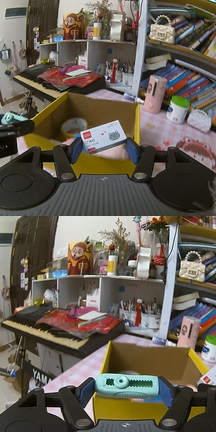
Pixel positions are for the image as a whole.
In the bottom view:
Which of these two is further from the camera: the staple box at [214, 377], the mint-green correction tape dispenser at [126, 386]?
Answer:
The staple box is deeper.
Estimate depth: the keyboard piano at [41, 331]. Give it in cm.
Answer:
Depth: 69.8 cm.
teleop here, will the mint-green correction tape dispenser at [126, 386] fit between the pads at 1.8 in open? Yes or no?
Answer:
Yes
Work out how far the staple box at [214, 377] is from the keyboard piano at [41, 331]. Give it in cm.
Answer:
Estimated: 79.1 cm.
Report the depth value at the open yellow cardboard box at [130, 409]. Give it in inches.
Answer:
It's 8.3 in away.
